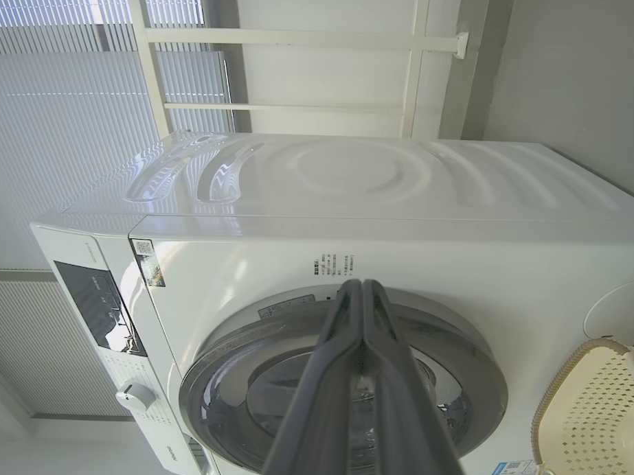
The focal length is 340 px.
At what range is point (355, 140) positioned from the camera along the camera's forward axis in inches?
24.97

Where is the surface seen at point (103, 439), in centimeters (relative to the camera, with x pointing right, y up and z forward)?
(-105.4, -100.2, 171.7)

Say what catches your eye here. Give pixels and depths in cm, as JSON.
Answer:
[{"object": "white washing machine", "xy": [393, 193], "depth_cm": 43.9}]

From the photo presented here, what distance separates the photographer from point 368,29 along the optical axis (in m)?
0.904

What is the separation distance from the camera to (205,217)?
0.402m

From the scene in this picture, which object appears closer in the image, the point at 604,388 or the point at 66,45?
the point at 604,388

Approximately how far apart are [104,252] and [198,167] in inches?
7.84

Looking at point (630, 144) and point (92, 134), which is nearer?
point (630, 144)

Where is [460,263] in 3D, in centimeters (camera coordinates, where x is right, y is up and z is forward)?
(15.9, -3.0, 35.5)

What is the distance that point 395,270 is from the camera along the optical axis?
36.7cm

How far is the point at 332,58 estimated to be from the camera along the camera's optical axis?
947 mm

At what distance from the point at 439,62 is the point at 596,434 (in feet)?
3.130

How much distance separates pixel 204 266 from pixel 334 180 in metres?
0.211

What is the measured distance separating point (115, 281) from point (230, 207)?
0.155 meters

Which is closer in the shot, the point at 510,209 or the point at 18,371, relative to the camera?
the point at 510,209

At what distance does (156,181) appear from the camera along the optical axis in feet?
1.588

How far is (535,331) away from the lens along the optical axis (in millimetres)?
407

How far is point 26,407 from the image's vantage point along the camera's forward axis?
179.8 cm
